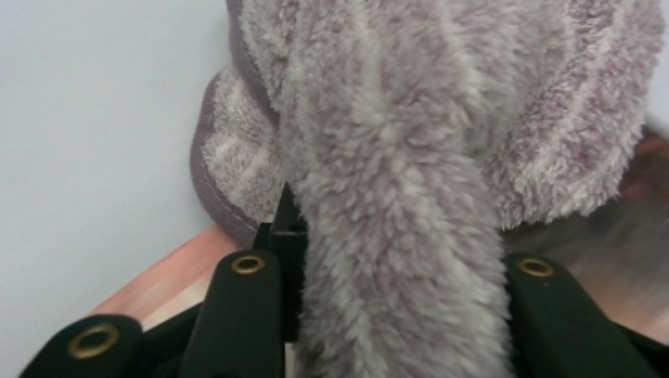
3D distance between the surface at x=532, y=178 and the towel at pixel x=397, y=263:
5 centimeters
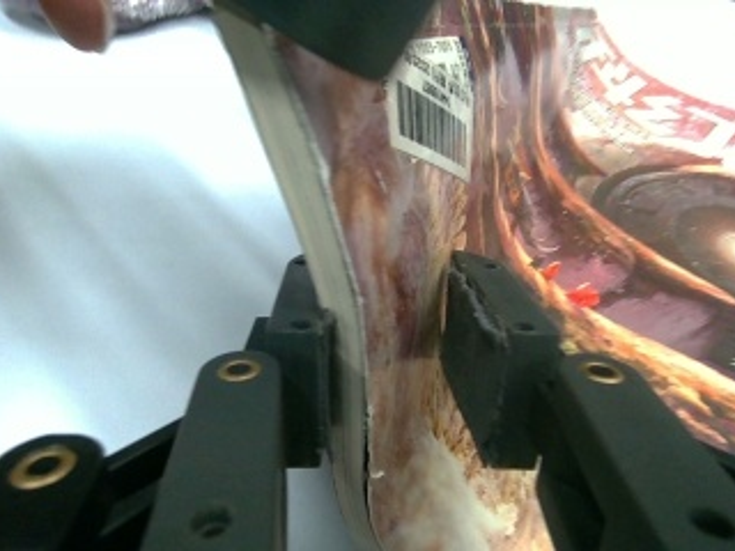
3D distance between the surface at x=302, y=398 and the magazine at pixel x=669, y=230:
16 centimeters
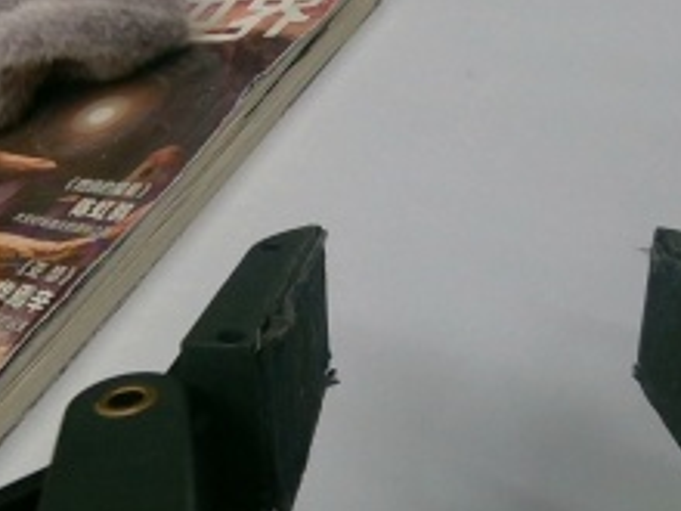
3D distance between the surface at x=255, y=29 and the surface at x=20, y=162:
10 centimeters
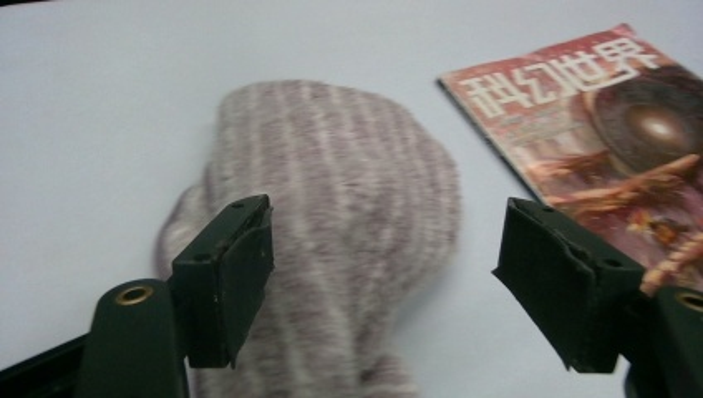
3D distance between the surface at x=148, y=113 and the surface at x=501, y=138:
23 centimeters
